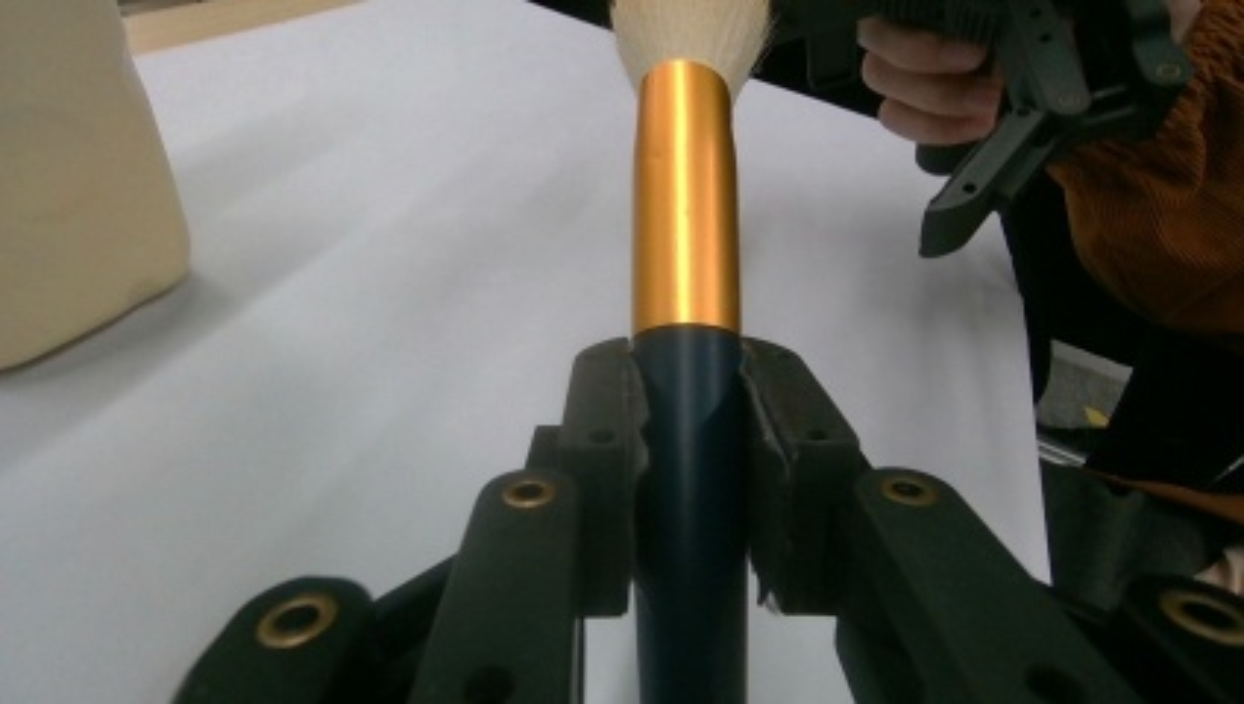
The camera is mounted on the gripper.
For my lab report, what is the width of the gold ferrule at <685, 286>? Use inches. I'd estimate 0.5 inches.
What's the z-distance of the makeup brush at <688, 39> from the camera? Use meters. Maybe 0.093 meters.
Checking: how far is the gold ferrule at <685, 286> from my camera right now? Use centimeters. Roughly 8.4 centimeters.
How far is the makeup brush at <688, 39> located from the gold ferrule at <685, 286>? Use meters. Around 0.039 meters.
